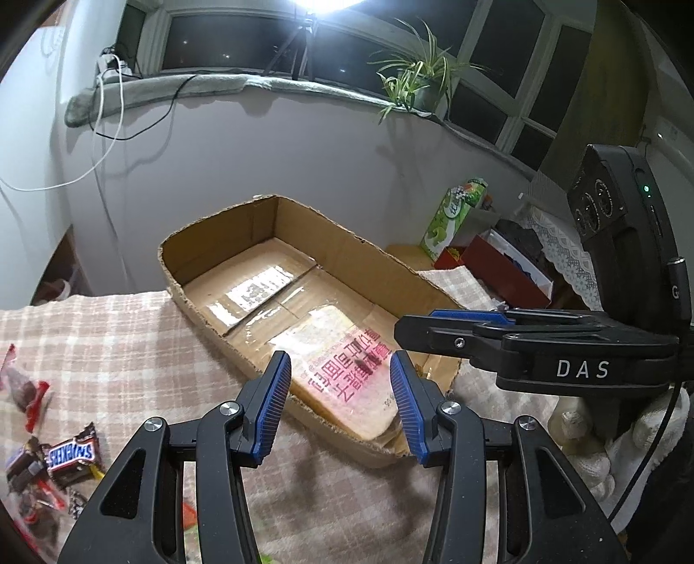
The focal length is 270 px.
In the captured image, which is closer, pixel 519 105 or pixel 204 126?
pixel 204 126

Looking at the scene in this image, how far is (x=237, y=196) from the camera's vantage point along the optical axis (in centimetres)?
56.3

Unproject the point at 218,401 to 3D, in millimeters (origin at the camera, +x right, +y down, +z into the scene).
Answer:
(-96, 88, 178)

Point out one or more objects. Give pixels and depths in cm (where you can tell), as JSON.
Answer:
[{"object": "red box", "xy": [499, 269], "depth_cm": 67.8}, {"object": "checked cloth", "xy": [109, 347]}, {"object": "potted plant", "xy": [417, 78], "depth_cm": 43.8}, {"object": "open cardboard box", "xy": [304, 217], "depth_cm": 29.6}, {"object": "red-wrapped sweet", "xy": [26, 391]}, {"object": "green carton", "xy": [456, 213], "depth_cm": 76.4}]

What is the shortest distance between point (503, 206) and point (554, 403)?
3.043ft

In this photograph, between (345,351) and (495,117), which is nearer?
(345,351)

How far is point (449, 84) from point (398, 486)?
2.473ft

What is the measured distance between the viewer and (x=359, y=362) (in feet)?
0.61

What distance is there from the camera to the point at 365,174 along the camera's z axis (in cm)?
64.6

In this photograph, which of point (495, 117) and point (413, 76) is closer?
point (413, 76)

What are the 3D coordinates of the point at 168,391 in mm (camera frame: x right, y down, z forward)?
(-138, 82, 167)

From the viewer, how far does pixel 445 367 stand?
0.20 meters

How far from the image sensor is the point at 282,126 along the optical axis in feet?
1.59

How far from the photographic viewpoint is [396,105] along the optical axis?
46.7 centimetres

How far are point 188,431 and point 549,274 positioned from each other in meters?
1.25

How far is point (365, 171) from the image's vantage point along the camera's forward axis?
2.102 feet

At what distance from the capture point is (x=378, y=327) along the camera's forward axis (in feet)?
0.89

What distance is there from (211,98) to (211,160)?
0.467 feet
